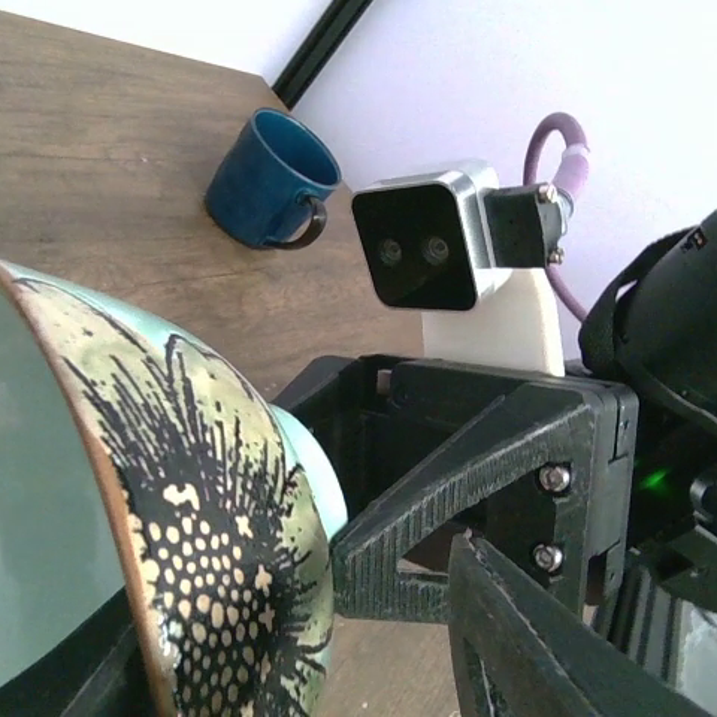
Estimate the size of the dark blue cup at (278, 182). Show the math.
Real span ≈ 11.6 cm
Endpoints: (248, 243), (305, 128)
Span in pixels = √((305 − 248)² + (243 − 128)²) = 128 px
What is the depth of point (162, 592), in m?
0.063
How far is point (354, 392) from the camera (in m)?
0.206
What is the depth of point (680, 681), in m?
0.536
